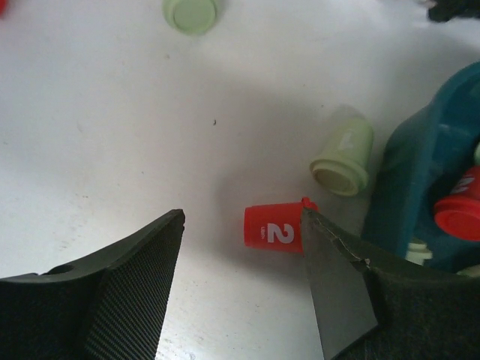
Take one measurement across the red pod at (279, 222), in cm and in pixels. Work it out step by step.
Real size ≈ 2.6 cm
Edges: (277, 249), (281, 204)
Size in the image = √((281 − 277)² + (249 − 204)²) = 45 px
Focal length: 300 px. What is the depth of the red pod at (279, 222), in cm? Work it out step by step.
Distance from the camera = focal length × real size / size in the image = 300 × 2.6 / 45 = 17.3 cm
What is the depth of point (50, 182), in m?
0.18
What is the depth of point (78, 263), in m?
0.08
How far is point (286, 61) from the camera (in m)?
0.21
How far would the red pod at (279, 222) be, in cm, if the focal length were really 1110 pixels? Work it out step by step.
Distance from the camera = focal length × real size / size in the image = 1110 × 2.6 / 45 = 64.1 cm
